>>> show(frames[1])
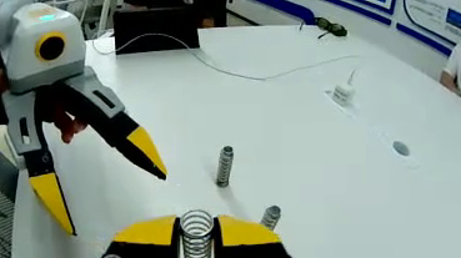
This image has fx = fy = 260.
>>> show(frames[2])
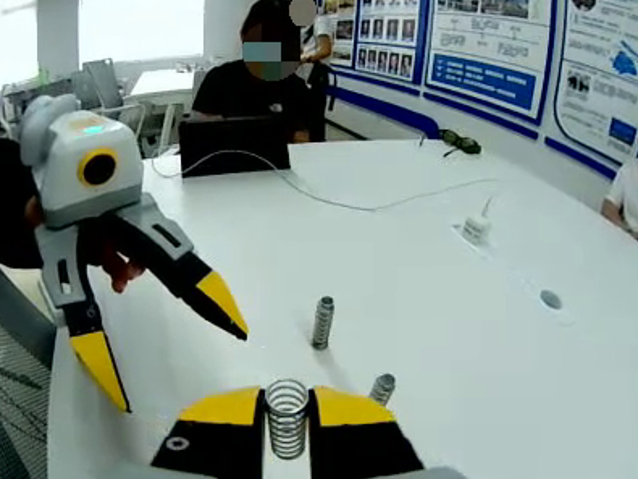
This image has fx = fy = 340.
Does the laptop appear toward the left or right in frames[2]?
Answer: Left.
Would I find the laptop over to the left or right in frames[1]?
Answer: Left.
